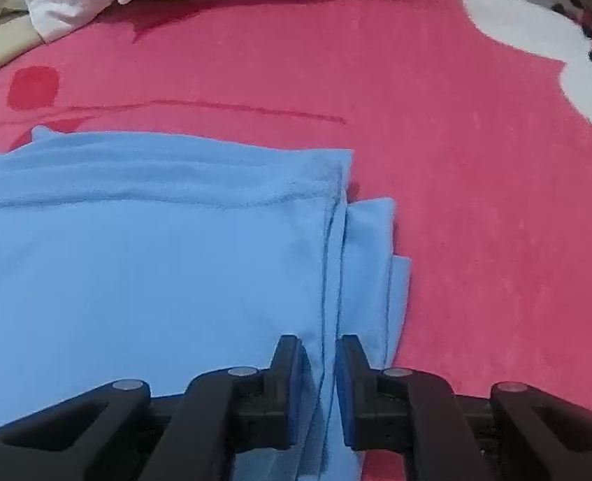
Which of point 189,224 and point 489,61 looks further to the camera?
point 489,61

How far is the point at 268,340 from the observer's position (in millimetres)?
134

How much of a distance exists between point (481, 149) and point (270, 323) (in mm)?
119

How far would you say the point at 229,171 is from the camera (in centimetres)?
17.7

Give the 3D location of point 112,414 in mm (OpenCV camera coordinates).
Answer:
(-30, 28, 77)

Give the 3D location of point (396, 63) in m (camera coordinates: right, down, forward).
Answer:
(0.049, -0.088, 0.245)

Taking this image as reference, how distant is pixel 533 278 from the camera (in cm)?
16.0

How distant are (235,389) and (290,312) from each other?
0.048m

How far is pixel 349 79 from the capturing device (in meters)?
0.242

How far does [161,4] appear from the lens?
0.325 meters

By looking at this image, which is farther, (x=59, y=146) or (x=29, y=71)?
(x=29, y=71)

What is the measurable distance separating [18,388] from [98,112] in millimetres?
165

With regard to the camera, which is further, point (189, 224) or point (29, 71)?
point (29, 71)

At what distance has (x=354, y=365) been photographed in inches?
4.20

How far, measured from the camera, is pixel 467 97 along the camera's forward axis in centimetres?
22.3

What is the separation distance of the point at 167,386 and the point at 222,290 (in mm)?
31

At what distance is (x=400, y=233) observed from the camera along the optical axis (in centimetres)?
18.0
